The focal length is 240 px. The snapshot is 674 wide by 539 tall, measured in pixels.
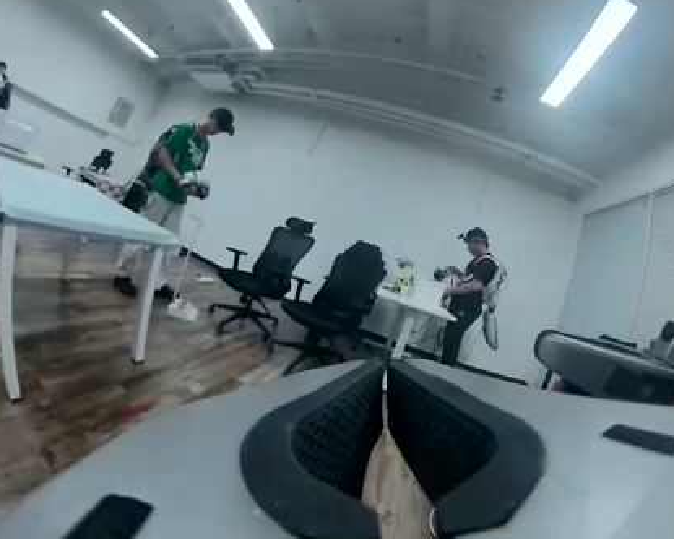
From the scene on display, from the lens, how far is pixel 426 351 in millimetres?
2871

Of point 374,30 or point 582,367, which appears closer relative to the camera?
point 582,367

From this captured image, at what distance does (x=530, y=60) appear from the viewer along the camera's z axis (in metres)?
1.656

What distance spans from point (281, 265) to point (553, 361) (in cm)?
237.5

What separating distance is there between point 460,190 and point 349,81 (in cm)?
232.6

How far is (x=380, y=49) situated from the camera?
2.565 metres

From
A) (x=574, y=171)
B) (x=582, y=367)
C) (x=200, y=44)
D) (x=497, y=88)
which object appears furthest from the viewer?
(x=200, y=44)

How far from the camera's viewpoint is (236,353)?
1776 millimetres

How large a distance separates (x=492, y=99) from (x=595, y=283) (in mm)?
2249

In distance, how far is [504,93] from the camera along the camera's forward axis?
1623mm

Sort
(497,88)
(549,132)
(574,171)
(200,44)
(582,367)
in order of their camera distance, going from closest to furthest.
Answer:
(582,367), (497,88), (574,171), (549,132), (200,44)

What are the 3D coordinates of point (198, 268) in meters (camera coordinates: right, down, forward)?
(-1.935, 0.019, 3.324)

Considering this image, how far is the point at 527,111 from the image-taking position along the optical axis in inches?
83.61

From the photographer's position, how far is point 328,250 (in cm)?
322.0

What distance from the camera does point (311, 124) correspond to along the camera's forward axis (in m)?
3.388

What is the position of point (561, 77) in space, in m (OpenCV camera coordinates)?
(1.767, -1.551, 1.099)

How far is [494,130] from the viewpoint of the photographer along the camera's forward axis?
2.513 meters

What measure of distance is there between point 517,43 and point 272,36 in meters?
3.395

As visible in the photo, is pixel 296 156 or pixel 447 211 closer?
pixel 447 211

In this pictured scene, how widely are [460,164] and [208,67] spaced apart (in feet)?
13.819

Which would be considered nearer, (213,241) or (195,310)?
(195,310)

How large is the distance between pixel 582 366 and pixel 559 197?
3.754 metres

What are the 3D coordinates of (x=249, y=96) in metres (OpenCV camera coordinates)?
(-1.680, -3.000, 3.717)
